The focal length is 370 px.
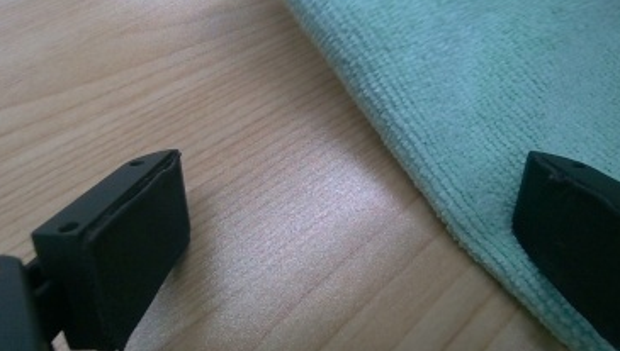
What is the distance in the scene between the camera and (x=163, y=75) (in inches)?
4.73

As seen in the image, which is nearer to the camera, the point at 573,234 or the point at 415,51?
the point at 573,234

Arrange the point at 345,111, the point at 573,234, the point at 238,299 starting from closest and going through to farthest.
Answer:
1. the point at 573,234
2. the point at 238,299
3. the point at 345,111

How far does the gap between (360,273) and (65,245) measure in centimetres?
6.4

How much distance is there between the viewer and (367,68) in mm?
100

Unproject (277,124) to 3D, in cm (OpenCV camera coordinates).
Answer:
(-1.0, -1.5, 11.2)

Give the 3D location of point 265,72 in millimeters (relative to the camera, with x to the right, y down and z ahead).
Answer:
(-14, -34, 120)

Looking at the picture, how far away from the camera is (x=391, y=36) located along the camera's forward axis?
105mm

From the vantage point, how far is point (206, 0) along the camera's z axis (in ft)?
0.44

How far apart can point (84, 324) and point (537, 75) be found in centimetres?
12.6

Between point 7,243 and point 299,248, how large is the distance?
0.249 ft

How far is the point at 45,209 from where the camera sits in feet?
0.34

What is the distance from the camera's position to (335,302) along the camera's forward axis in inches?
3.58

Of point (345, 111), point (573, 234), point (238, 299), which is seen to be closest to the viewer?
point (573, 234)

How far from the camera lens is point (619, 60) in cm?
10.9

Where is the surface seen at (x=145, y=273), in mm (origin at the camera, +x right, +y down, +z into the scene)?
(-32, 19, 72)

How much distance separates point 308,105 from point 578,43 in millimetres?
89

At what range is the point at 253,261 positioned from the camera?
0.312 feet

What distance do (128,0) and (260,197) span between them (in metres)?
0.09

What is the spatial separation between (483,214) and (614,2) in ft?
0.33

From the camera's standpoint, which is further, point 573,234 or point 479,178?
point 479,178

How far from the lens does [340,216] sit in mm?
100
